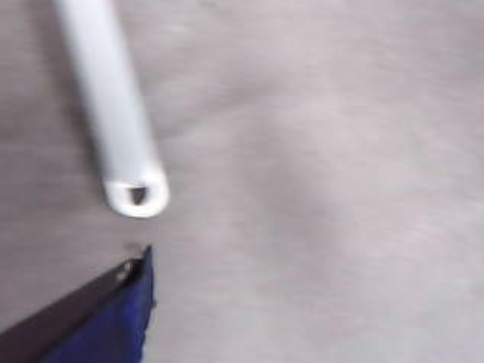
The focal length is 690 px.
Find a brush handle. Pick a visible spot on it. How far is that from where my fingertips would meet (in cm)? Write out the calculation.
Where the fingertips would meet: at (341, 273), depth ≈ 13.3 cm
Brush handle: at (135, 179), depth ≈ 28.8 cm
Forward = object depth - fingertip depth = 28.8 - 13.3 = 15.5 cm
Right of the fingertips ≈ -8.6 cm
Down from the fingertips ≈ -0.8 cm
Distance = √(forward² + right² + down²) = √(15.5² + (-8.6)² + (-0.8)²) = 17.7 cm
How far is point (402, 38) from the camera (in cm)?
36.1
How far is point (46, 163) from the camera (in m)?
0.28
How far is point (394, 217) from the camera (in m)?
0.32
